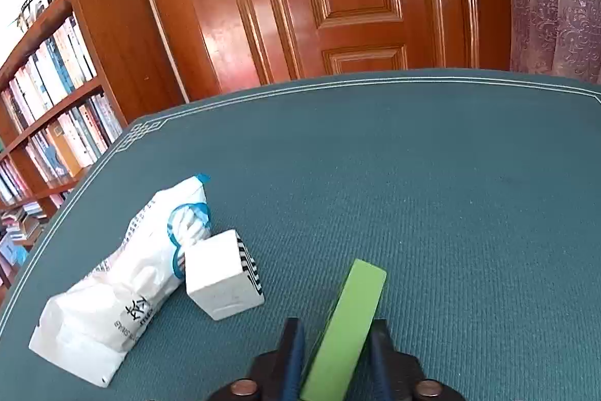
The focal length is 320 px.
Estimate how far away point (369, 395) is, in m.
0.121
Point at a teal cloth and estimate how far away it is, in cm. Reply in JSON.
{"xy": [556, 248], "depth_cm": 14.4}
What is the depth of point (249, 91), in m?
0.362
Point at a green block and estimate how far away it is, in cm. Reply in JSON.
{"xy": [326, 384], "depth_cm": 10.1}
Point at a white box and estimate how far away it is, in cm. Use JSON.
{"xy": [220, 271], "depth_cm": 13.9}
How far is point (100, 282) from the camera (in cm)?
12.9
